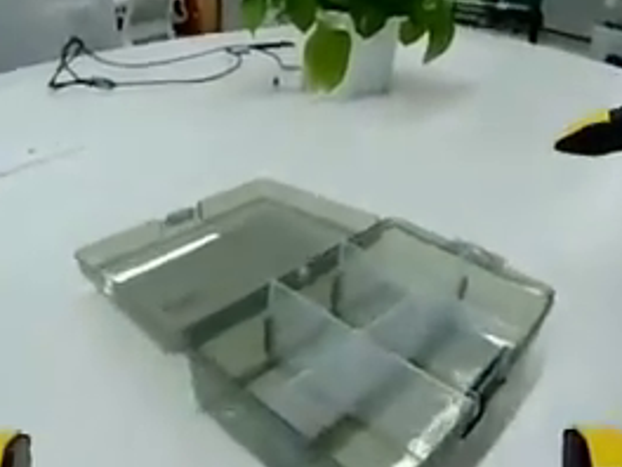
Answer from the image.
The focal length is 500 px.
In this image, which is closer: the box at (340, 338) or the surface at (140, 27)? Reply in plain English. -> The box at (340, 338) is nearer the lens.
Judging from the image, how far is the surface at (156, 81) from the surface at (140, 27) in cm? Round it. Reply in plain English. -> The distance is about 217 cm.
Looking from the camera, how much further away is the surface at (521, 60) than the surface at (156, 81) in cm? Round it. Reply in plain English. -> 48 cm.
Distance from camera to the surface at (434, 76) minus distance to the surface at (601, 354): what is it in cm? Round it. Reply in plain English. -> The surface at (434, 76) is farther by 65 cm.
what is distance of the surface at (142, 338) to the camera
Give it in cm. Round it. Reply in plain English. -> Looks like 27 cm.
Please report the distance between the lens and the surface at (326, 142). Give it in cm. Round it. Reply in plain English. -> The surface at (326, 142) sits about 56 cm away.
